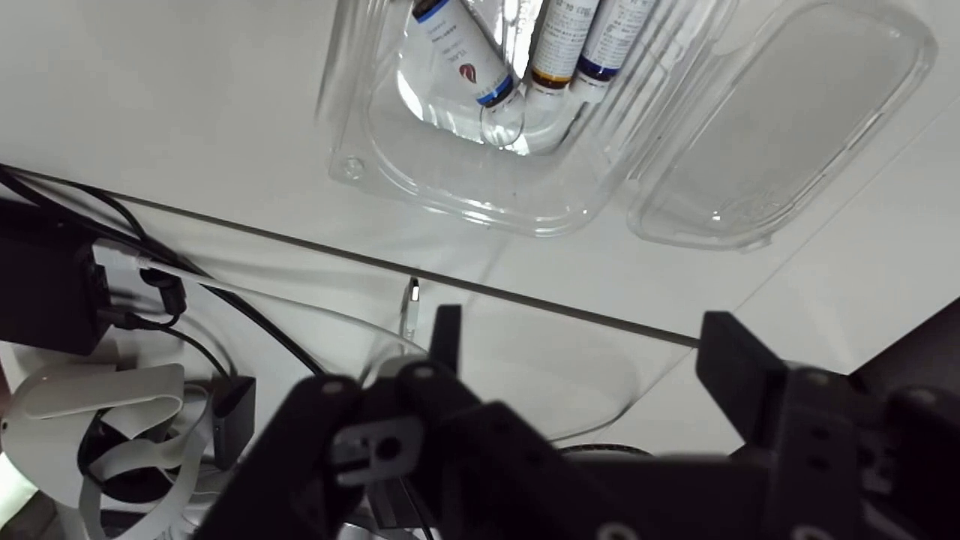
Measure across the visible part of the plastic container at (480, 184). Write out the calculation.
Actual size ≈ 35.6 cm
Opposite edges: (332, 125), (880, 125)
Apparent size = 880 - 332 = 548 px
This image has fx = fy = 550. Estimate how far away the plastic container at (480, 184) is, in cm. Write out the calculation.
Depth = focal length · actual size / apparent size = 550 · 35.6 / 548 = 35.7 cm
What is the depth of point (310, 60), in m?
0.323
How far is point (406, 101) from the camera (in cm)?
34.2
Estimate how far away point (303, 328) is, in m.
0.488
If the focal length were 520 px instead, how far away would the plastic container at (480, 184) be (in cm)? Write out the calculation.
Depth = focal length · actual size / apparent size = 520 · 35.6 / 548 = 33.8 cm
